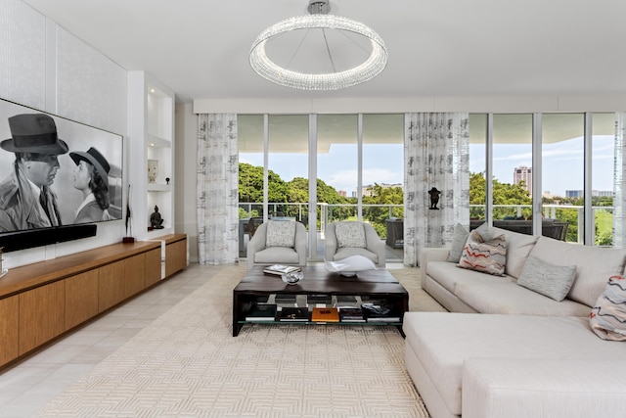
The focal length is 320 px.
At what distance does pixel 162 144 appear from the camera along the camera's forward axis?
488 cm

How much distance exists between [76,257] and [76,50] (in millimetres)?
2172

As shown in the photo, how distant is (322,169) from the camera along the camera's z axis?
5715 mm

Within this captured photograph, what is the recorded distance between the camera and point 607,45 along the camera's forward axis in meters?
3.58

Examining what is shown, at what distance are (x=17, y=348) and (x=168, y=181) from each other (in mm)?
3172

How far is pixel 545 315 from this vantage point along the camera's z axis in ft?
7.17

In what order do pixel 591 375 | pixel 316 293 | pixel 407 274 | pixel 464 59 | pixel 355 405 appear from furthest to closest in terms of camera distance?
pixel 407 274
pixel 464 59
pixel 316 293
pixel 355 405
pixel 591 375

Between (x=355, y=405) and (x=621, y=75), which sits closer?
(x=355, y=405)

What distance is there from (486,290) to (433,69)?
2.99 meters

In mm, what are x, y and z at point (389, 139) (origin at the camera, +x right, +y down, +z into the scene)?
(1362, -1232, 5746)

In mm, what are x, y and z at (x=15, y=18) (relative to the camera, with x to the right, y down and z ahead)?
(-2492, -1596, 2711)

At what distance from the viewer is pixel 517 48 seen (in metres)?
3.65

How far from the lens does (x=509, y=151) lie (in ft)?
18.5

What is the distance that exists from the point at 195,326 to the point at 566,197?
20.2ft

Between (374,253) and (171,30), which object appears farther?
(374,253)

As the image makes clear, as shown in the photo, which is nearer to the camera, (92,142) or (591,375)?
(591,375)

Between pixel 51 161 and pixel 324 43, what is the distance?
2895 mm

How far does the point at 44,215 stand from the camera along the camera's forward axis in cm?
284

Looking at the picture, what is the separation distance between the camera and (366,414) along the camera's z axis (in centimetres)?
170

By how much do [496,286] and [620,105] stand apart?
16.7 ft

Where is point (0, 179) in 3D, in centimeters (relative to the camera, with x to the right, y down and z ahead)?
(-233, -22, 242)

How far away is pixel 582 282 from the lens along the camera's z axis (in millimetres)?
2291

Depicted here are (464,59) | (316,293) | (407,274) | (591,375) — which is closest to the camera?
(591,375)
